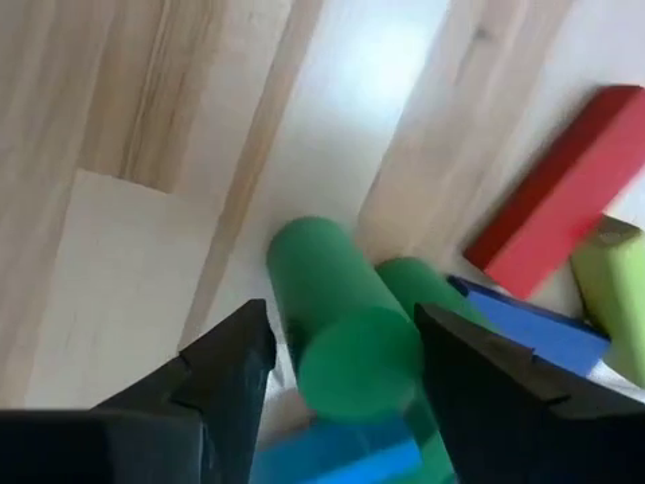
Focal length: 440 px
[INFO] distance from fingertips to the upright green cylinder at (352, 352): 1.9 cm
